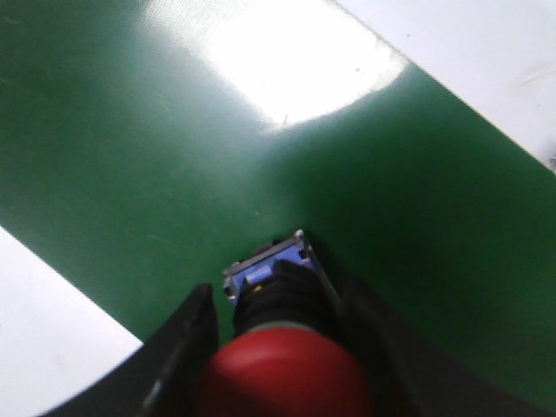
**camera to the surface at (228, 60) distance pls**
~154 mm

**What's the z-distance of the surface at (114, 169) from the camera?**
~164 mm

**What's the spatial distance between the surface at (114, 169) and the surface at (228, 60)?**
~60 mm

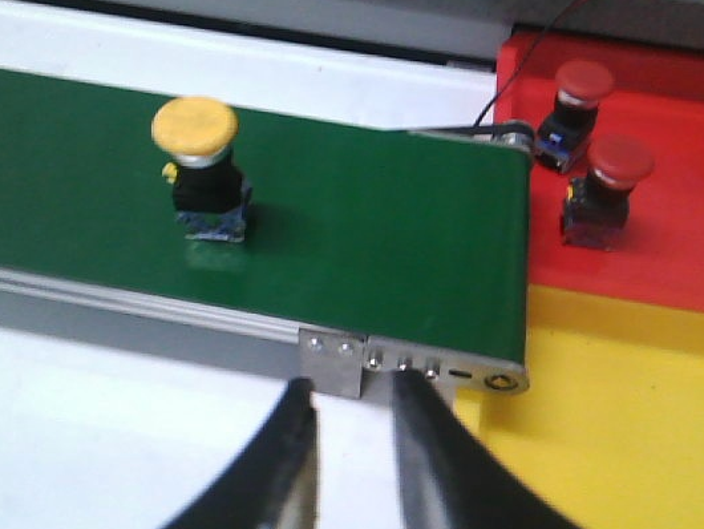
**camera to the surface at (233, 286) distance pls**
~333 mm

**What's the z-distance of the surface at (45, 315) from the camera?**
~399 mm

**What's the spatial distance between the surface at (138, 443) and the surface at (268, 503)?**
~309 mm

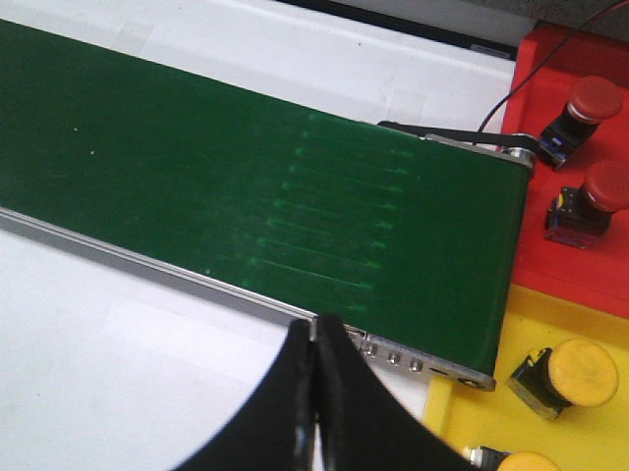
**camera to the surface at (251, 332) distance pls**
~365 mm

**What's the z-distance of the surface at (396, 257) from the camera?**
~313 mm

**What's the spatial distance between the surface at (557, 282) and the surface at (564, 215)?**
~52 mm

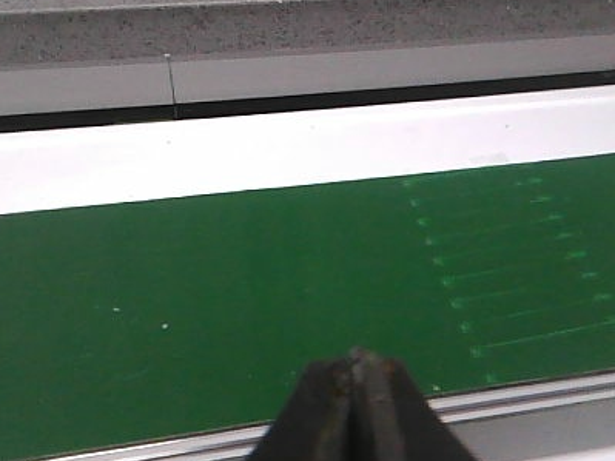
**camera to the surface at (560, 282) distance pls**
~375 mm

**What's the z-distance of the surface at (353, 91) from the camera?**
~604 mm

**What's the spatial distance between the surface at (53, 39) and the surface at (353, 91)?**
~224 mm

